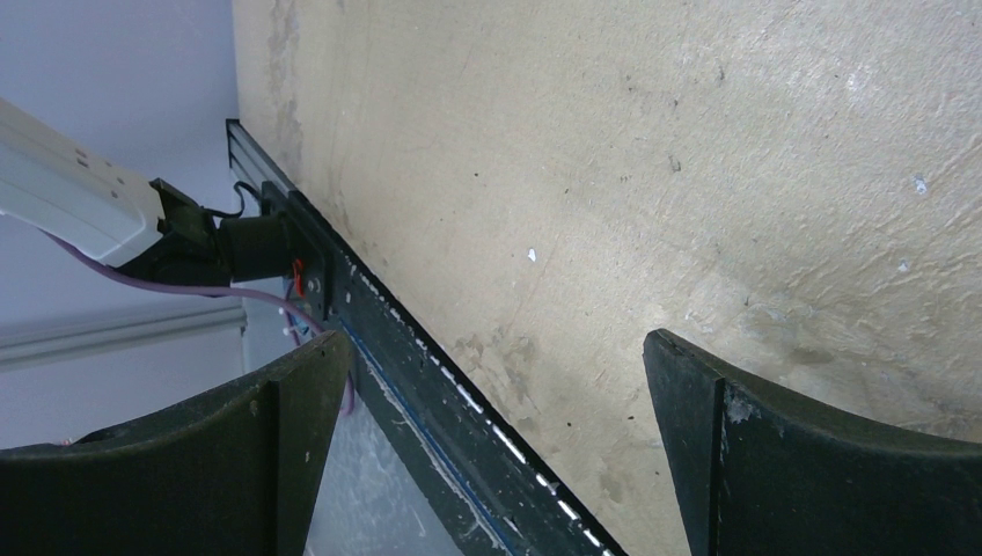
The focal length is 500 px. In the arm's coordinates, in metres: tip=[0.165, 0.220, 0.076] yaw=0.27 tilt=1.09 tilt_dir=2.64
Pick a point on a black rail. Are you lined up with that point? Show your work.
Black rail: at (383, 349)
Spot straight below the gripper: (640, 302)
Error right in the image ≈ -0.232 m
Error up in the image ≈ -0.086 m
Image right, in the arm's axes = (cos(yaw), sin(yaw)) = (cos(0.27), sin(0.27)) = (0.964, 0.267)
Image up, in the arm's axes = (-sin(yaw), cos(yaw)) = (-0.267, 0.964)
Move = error right × image right + error up × image up = -0.232 × (0.964, 0.267) + (-0.086) × (-0.267, 0.964) = (-0.201, -0.145) m
Goal = tip + move = (0.165, 0.220) + (-0.201, -0.145) = (-0.036, 0.075) m
Distance to move = √((-0.201)² + (-0.145)²) = 0.248 m
Lined up (within 0.02 m)? 0.248 ≥ 0.02, so no
